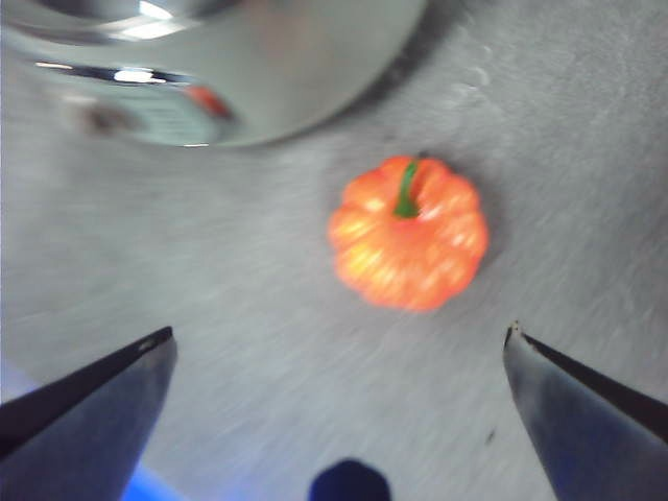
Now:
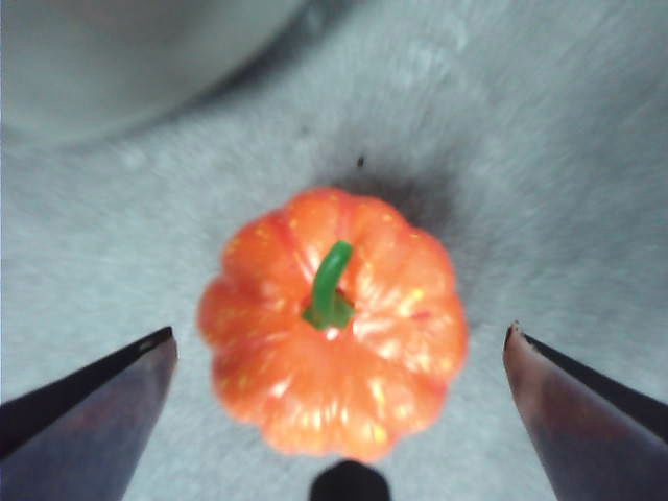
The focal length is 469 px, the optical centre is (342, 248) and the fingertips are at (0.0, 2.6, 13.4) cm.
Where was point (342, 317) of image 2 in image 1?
[412, 212]
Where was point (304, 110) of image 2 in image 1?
[389, 125]
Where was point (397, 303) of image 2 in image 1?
[443, 205]
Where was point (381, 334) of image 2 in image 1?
[433, 222]
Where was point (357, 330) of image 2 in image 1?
[420, 222]
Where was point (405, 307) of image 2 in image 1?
[447, 208]
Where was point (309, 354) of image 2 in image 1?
[393, 235]
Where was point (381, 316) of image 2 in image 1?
[434, 213]
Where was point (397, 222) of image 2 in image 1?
[443, 167]
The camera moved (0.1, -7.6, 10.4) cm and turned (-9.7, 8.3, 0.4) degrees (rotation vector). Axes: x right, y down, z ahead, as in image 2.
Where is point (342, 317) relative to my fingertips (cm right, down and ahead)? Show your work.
Match in image 1: (412, 212)
Lens distortion: small
Corrected for the turn = (412, 212) rotated by (9.7, -8.3, -0.4) degrees = (344, 131)
Parallax in y = 131 - 317 = -186 px
Pixels from centre = 131 - 248 = -117 px
Depth = (focal length * move down - pixels from centre * move ahead) / parallax = (469 * (-7.6) - (-117) * 10.4) / (-186) = (-3564.4 - (-1216.8)) / (-186) = -2347.6 / (-186) = 12.6 cm
Right of the camera = (x - centre x) * depth / focal length = (342 - 342) * 12.6 / 469 = 0.0 cm
Down from the camera = (y - centre y) * depth / focal length = (317 - 248) * 12.6 / 469 = 1.9 cm
From the fingertips = (right, down, depth) - fingertips = (0.0, 1.9, 12.6) - (0.0, 2.6, 13.4) = (0.0, -0.7, -0.8) cm
Between the fingers? yes
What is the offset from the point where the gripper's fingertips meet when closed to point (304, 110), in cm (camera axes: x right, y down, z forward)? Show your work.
Match in image 1: (389, 125)
Lens distortion: small
Corrected for the turn = (389, 125) rotated by (9.7, -8.3, -0.4) degrees = (320, 36)
Parallax in y = 36 - 110 = -74 px
Pixels from centre = 36 - 248 = -212 px
Depth = (focal length * move down - pixels from centre * move ahead) / parallax = (469 * (-7.6) - (-212) * 10.4) / (-74) = (-3564.4 - (-2204.8)) / (-74) = -1359.6 / (-74) = 18.4 cm
Right of the camera = (x - centre x) * depth / focal length = (304 - 342) * 18.4 / 469 = -1.5 cm
Down from the camera = (y - centre y) * depth / focal length = (110 - 248) * 18.4 / 469 = -5.4 cm
From the fingertips = (right, down, depth) - fingertips = (-1.5, -5.4, 18.4) - (0.0, 2.6, 13.4) = (-1.5, -8.0, 5.0) cm
Between the fingers? no
